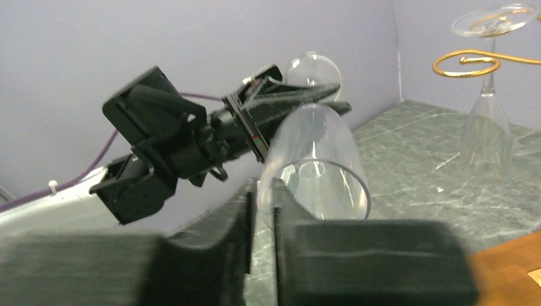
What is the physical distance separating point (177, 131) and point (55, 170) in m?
0.440

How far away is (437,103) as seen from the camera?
0.792 m

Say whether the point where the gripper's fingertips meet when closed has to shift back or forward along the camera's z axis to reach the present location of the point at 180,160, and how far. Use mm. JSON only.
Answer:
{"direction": "forward", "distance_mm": 149}

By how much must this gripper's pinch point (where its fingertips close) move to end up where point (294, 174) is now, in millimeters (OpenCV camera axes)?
(16, -6, 1)

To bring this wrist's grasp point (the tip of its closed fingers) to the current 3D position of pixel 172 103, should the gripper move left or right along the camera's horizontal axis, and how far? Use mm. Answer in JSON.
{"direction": "left", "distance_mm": 93}

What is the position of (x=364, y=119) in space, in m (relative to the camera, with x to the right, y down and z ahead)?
(0.278, -0.100, 0.863)

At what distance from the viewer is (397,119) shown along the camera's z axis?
80.2 cm

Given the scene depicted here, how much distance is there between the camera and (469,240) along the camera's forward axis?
44.8 cm

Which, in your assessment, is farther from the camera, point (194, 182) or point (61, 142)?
point (61, 142)

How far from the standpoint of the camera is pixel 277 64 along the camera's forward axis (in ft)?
2.229

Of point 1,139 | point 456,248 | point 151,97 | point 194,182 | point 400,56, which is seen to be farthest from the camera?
point 400,56

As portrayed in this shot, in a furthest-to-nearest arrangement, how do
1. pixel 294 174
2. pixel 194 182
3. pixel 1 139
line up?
pixel 1 139 → pixel 194 182 → pixel 294 174

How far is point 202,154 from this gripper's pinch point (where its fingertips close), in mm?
164

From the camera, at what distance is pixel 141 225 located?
0.679 metres

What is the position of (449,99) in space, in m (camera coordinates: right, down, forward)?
(0.477, -0.144, 0.752)

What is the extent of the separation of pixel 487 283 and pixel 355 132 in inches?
20.08

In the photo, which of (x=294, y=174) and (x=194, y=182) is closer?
(x=294, y=174)

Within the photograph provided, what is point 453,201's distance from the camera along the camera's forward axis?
51.8 centimetres

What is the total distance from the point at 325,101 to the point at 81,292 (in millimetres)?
229

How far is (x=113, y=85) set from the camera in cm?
54.4

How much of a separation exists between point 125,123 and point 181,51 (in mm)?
360

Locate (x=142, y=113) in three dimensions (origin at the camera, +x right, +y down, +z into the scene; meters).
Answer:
(-0.128, -0.036, 0.265)

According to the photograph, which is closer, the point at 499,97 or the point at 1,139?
the point at 1,139

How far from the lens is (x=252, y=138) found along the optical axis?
0.257 metres

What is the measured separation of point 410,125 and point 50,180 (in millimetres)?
862

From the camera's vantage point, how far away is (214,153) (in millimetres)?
295

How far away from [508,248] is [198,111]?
47.2cm
